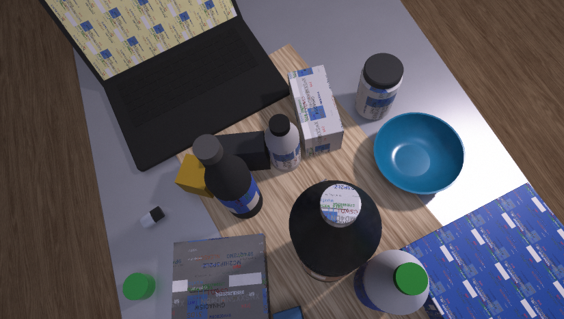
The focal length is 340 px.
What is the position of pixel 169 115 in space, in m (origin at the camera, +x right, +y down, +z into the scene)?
(-0.211, -0.082, 0.648)

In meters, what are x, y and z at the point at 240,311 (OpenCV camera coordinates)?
(-0.060, 0.218, 0.493)

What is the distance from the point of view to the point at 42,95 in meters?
1.739

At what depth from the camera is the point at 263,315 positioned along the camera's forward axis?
488mm

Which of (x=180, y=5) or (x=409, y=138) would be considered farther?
(x=180, y=5)

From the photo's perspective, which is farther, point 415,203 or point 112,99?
point 112,99

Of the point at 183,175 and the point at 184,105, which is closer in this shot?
the point at 183,175

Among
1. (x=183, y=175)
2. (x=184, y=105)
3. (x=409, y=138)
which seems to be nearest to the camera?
(x=183, y=175)

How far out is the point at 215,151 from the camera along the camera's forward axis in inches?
14.48

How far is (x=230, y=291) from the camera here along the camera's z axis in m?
0.504

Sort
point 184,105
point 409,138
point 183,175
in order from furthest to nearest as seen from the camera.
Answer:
point 184,105
point 409,138
point 183,175

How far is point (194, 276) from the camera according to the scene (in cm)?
51.6

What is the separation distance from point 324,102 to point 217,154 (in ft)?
0.828

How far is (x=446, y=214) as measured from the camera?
550 millimetres

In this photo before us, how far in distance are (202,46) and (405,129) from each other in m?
0.430

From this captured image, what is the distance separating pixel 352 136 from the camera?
2.010 feet

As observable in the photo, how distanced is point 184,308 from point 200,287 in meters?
0.036

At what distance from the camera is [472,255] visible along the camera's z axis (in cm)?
46.2

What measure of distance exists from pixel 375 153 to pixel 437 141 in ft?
0.385

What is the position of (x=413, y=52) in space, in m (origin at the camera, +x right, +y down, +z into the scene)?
(0.257, -0.208, 0.669)

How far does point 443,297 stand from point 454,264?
47 millimetres

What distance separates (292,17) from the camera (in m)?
0.729

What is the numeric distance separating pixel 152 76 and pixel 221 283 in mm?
424
